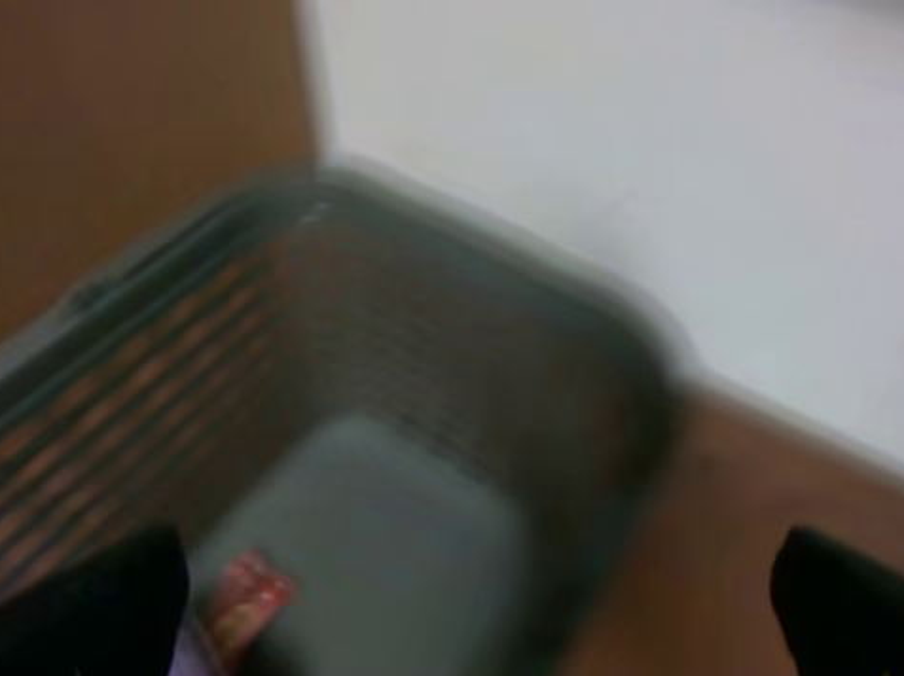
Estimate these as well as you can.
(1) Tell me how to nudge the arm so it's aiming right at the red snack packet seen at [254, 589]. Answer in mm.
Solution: left: 170 millimetres, down: 306 millimetres
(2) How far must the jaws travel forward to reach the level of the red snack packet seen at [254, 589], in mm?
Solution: 267 millimetres
